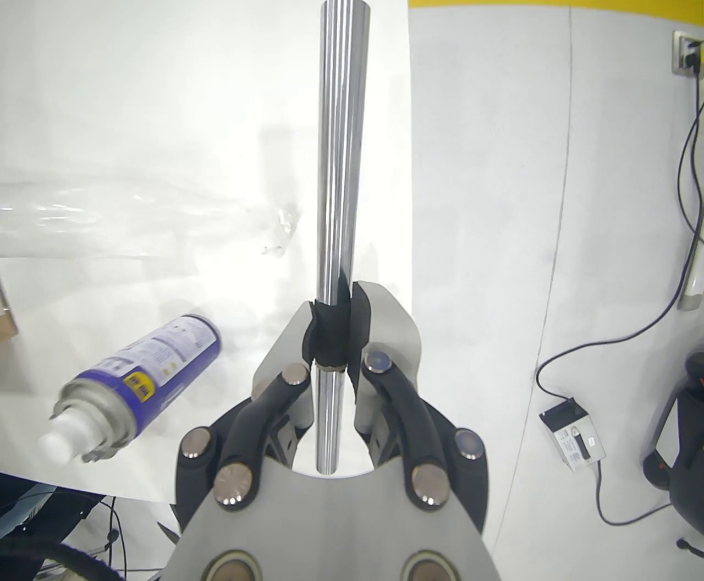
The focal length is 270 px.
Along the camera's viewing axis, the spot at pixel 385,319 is 3.9 in out.
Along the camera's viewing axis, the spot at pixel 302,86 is 6.1 in out.
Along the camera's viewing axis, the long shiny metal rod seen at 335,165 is 3.6 in out.
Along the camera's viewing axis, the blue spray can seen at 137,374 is 5.5 in out.
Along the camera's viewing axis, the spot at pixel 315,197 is 6.9 in out.
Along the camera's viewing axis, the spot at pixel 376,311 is 4.0 in out.
